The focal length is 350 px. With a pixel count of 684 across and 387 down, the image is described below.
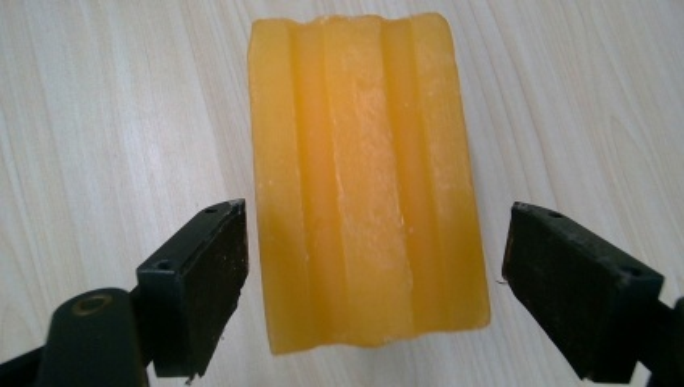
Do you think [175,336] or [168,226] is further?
[168,226]

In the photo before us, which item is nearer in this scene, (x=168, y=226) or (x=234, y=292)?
(x=234, y=292)

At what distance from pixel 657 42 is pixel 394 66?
21.7 cm

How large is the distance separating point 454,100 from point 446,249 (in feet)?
0.159

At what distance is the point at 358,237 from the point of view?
10.8cm

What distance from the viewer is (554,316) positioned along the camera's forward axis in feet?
0.257

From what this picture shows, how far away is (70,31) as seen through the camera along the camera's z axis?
0.638 feet

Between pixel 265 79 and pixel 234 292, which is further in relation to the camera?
pixel 265 79

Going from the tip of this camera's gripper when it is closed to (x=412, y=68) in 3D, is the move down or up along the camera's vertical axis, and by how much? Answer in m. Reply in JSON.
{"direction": "up", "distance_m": 0.048}

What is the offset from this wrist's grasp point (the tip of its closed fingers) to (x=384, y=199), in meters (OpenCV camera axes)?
(0.005, -0.005, -0.002)

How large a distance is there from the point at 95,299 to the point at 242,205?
41 millimetres

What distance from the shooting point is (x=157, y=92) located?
195mm

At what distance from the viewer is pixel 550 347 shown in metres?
0.196

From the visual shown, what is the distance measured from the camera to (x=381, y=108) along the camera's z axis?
0.113 meters

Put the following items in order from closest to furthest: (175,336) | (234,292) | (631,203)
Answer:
(175,336) → (234,292) → (631,203)

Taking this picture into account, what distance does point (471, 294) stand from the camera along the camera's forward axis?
10.9cm

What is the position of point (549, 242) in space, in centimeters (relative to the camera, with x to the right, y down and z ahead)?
(4.7, 1.1, 8.0)

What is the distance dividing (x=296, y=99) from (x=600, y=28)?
22.0 cm

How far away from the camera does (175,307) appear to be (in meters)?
0.064

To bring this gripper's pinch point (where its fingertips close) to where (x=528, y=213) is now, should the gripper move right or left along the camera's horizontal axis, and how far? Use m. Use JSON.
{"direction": "right", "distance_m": 0.038}

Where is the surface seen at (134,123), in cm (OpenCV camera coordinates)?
(-11.4, -3.9, 19.2)

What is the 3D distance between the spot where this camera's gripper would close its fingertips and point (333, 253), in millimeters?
17

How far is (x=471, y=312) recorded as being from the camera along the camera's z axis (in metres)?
0.109

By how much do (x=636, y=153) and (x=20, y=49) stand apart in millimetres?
360

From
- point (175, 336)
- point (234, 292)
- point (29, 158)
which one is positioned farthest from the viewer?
point (29, 158)

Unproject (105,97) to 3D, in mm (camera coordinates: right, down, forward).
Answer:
(-130, -53, 192)
